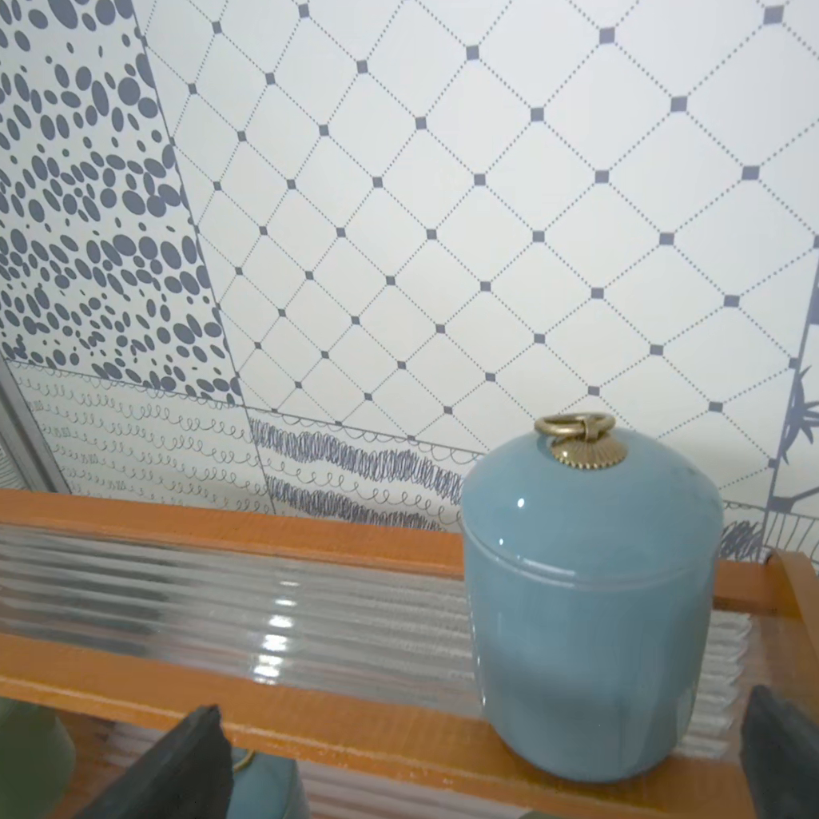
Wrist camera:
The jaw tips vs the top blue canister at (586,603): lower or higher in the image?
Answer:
Lower
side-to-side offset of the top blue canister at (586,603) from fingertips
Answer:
Right by 0.024 meters
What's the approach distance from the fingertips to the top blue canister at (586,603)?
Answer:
About 0.036 meters
